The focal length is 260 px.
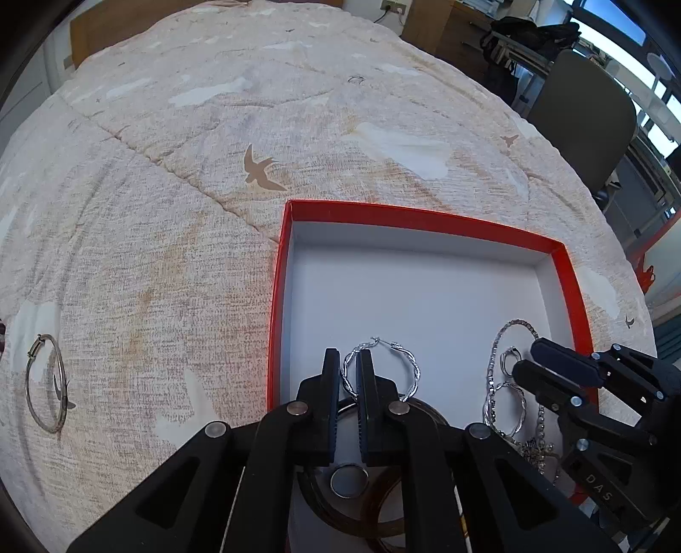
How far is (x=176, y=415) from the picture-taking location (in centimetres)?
9.7

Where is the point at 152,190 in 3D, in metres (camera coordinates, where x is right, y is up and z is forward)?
(-0.147, 0.075, 0.148)

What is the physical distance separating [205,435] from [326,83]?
0.400 m

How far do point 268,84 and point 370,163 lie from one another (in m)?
0.223

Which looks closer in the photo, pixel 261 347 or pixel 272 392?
pixel 272 392

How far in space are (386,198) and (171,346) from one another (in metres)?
0.164

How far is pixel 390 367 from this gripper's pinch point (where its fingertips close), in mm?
24

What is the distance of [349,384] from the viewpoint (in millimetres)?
122

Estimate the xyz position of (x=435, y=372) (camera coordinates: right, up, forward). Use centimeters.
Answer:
(5.0, -4.6, 13.6)

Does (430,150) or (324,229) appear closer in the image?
(324,229)

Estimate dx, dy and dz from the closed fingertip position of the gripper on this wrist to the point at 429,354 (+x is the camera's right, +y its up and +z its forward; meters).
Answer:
(0.047, -0.002, 0.009)

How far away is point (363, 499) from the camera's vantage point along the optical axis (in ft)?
0.326

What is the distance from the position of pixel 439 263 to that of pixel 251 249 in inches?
4.60

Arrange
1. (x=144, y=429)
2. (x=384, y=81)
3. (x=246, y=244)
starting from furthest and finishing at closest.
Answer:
(x=384, y=81) → (x=246, y=244) → (x=144, y=429)

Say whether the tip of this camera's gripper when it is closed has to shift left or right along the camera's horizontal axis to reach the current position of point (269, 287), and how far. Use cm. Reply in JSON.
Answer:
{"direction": "left", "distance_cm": 4.0}

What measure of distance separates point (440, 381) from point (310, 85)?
0.367 m

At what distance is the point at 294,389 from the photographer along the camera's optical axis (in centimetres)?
11.8

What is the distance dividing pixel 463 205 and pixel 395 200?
0.065 metres

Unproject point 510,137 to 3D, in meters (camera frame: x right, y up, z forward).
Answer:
(0.253, 0.236, 0.296)

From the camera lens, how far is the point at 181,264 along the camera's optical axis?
129mm

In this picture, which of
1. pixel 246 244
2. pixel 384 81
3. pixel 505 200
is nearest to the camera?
pixel 246 244

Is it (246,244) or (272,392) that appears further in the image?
(246,244)

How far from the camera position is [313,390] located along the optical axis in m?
0.091

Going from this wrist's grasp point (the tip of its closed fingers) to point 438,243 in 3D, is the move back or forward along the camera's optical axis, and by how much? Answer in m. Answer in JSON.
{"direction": "forward", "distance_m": 0.023}

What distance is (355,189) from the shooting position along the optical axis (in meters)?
0.175

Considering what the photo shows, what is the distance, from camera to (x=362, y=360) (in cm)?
10.7

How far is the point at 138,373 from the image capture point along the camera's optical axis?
10.0 centimetres
